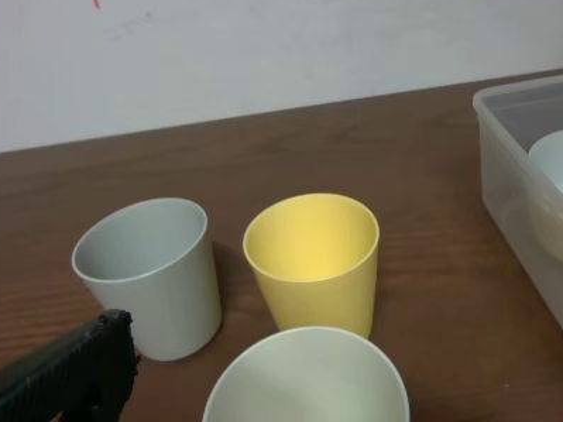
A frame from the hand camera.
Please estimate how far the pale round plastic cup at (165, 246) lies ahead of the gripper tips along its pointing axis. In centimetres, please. 18.3 cm
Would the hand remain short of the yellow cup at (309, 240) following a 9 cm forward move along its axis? Yes
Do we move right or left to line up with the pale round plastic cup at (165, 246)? Left
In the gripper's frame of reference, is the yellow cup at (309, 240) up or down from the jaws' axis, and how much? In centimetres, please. Down by 10.2 cm
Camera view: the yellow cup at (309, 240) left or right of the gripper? Left
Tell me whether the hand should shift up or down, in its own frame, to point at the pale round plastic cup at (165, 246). Down
